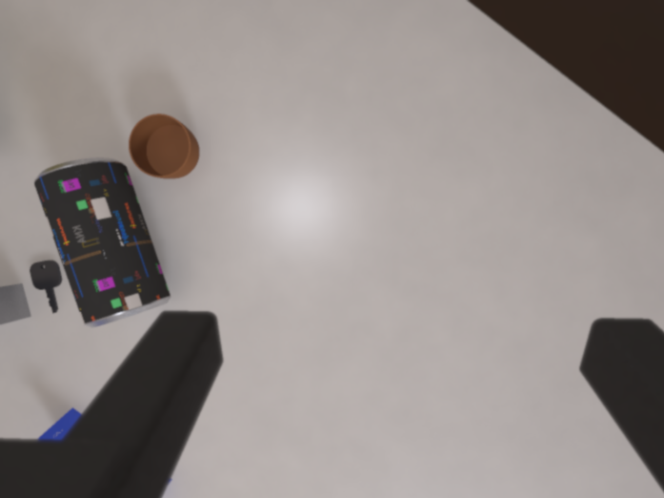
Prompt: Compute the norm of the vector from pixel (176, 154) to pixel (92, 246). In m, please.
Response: 0.106

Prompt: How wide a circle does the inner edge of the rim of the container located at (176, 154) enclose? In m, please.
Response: 0.048

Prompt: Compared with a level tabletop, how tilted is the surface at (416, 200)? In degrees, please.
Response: 0

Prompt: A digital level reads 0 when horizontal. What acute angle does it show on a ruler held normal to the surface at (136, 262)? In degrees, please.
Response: 32

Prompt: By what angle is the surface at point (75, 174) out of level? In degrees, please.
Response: 23

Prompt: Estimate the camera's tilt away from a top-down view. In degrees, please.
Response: 4

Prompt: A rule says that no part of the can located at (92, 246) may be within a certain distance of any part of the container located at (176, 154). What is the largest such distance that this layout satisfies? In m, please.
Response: 0.007

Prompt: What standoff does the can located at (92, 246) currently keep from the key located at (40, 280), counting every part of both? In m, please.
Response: 0.039

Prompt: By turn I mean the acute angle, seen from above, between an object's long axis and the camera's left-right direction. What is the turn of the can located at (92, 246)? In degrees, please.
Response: 72

